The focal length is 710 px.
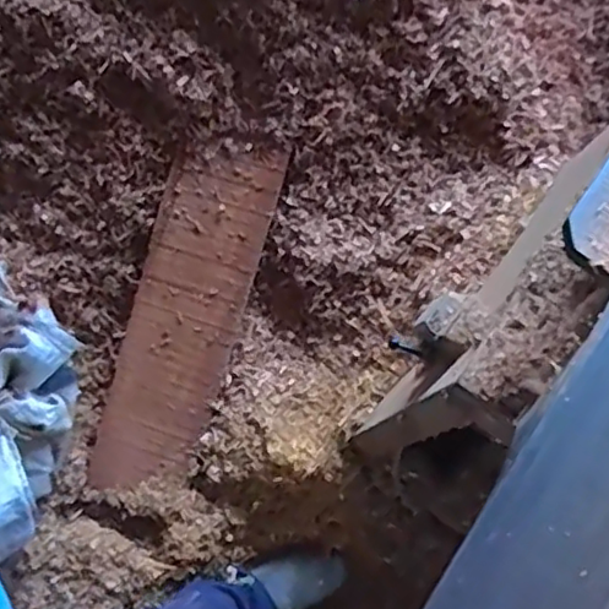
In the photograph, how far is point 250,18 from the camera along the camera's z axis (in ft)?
3.526

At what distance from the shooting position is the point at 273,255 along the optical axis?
1190 mm

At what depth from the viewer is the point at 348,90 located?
1116 millimetres

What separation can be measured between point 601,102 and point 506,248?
0.383 metres

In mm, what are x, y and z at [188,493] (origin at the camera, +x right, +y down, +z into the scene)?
(-203, 329, 1245)

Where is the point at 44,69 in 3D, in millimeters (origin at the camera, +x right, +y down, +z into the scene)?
(-423, -383, 1140)

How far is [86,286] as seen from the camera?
1245 millimetres

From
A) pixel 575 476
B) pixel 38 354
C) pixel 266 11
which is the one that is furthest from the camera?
pixel 38 354

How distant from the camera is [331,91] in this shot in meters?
1.113

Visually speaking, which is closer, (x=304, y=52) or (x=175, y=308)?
(x=304, y=52)

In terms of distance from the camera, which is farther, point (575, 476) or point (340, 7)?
point (340, 7)

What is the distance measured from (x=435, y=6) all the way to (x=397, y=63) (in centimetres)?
9.9

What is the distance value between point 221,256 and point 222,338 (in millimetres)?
139

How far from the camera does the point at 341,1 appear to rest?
3.499ft

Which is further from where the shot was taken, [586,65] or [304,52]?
[586,65]

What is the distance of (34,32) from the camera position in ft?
3.656

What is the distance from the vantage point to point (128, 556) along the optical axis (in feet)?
4.131

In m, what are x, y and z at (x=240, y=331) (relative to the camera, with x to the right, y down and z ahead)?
(-0.109, 0.046, 1.212)

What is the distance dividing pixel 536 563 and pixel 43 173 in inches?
39.08

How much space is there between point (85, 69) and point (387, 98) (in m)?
0.488

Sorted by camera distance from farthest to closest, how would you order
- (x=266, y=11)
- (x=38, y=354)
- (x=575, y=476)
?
(x=38, y=354) > (x=266, y=11) > (x=575, y=476)

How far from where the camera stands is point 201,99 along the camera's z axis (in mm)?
1125

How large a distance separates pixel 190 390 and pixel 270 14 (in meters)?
0.620
